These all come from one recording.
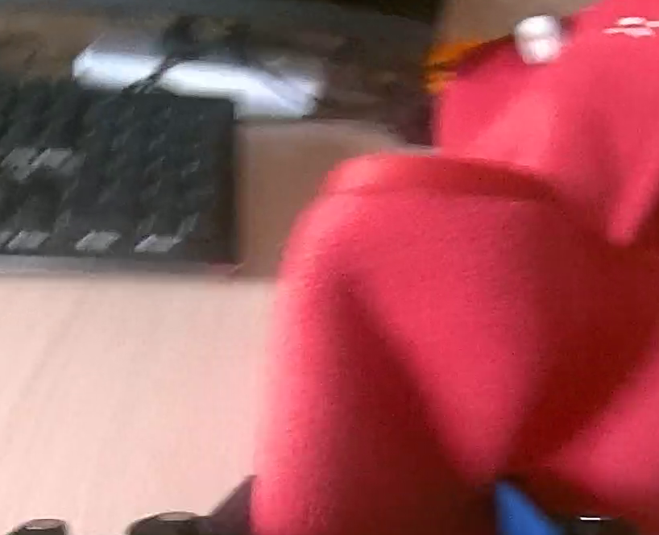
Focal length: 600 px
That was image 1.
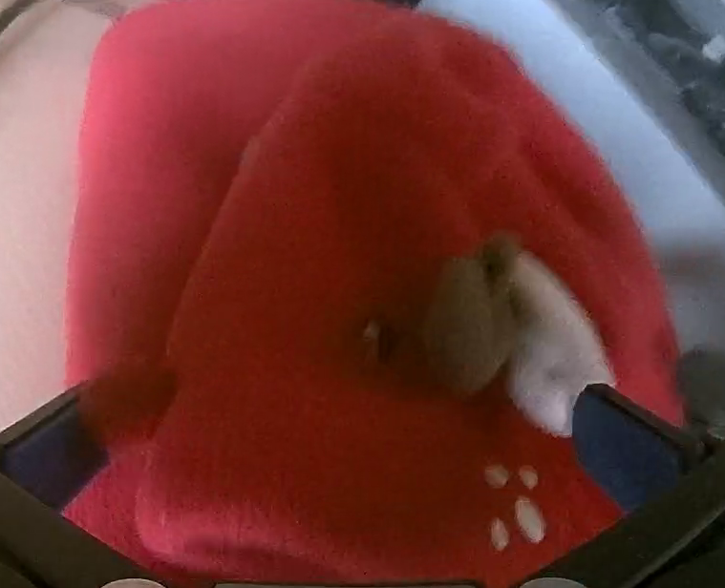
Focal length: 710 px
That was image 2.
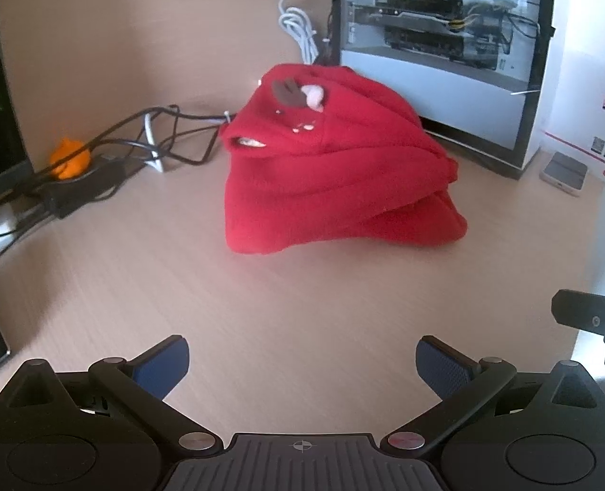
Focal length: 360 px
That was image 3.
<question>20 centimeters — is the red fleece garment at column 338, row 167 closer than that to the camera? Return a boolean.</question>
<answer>False</answer>
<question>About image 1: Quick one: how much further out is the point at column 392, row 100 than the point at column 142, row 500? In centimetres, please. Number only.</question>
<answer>24.9</answer>
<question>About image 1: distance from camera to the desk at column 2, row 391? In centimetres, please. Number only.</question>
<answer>19.6</answer>
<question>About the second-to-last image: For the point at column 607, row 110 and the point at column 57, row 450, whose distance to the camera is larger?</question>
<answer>point at column 607, row 110</answer>
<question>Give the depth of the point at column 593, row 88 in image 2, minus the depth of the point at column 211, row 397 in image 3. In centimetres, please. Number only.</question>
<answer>16.2</answer>
